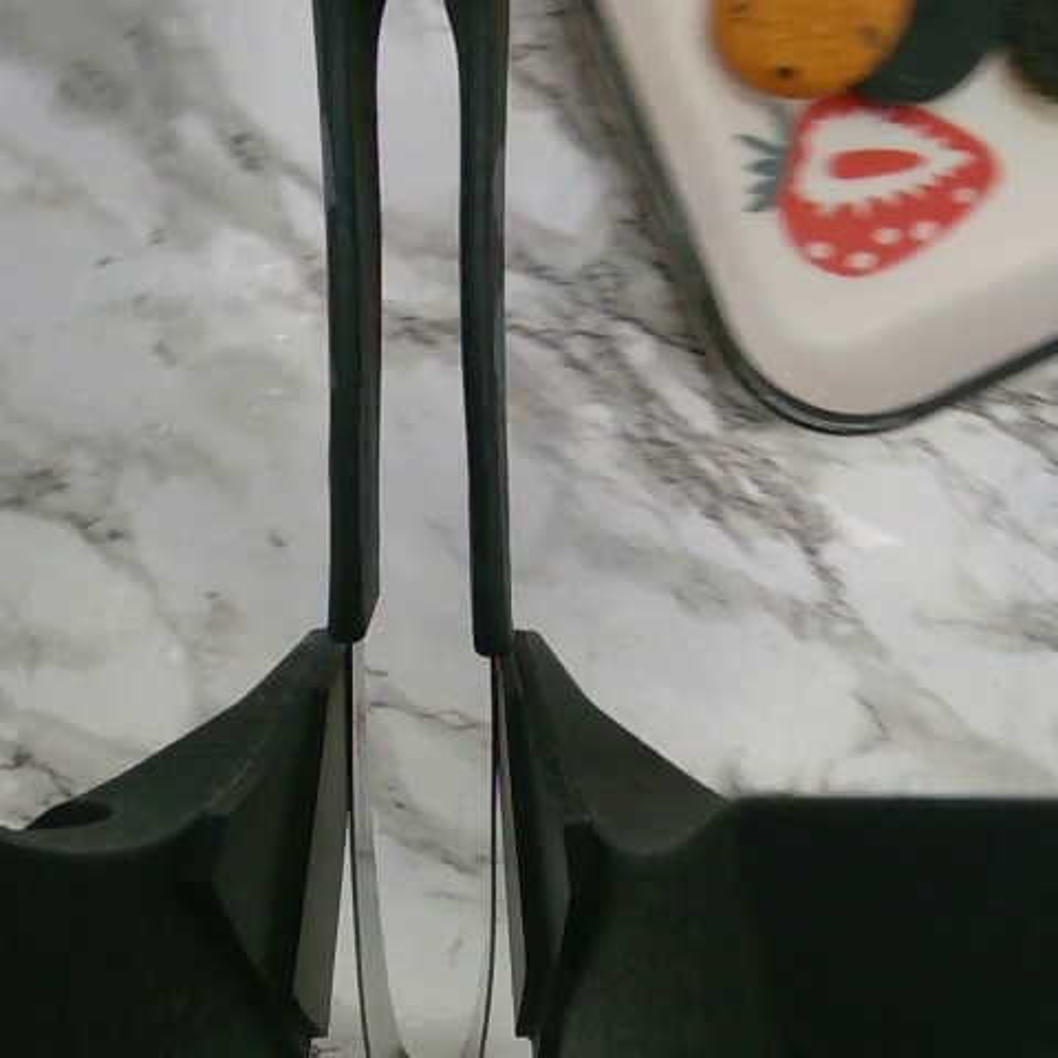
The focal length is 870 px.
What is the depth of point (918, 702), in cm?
25.1
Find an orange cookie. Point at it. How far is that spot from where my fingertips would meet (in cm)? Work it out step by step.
Where the fingertips would meet: at (426, 649), depth ≈ 14.9 cm
Orange cookie: at (794, 49), depth ≈ 20.0 cm
Forward = object depth − fingertip depth = 20.0 − 14.9 = 5.1 cm
Right of the fingertips ≈ 8.4 cm
Down from the fingertips ≈ -13.3 cm
Total distance = √(forward² + right² + down²) = √(5.1² + 8.4² + (-13.3)²) = 16.5 cm
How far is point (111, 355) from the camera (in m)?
0.21
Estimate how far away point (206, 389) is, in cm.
21.8
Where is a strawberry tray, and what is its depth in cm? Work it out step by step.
Position in the image: (878, 258)
Edges: (815, 425), (879, 105)
Span in pixels = √((879 − 815)² + (425 − 105)²) = 326 px
Real span ≈ 8.5 cm
Distance from the camera = focal length × real span ÷ span in pixels = 870 × 8.5 ÷ 326 = 22.7 cm
